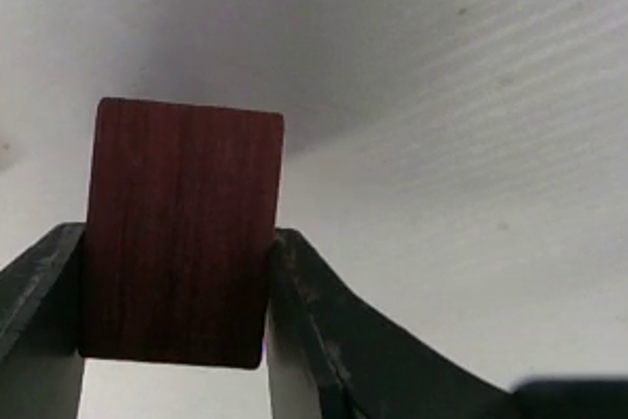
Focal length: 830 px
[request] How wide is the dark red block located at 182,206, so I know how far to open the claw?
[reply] 0.030 m wide.
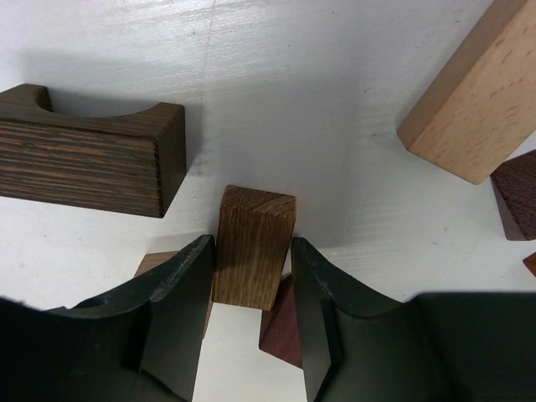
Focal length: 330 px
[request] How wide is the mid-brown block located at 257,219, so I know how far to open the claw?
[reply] 0.029 m wide.
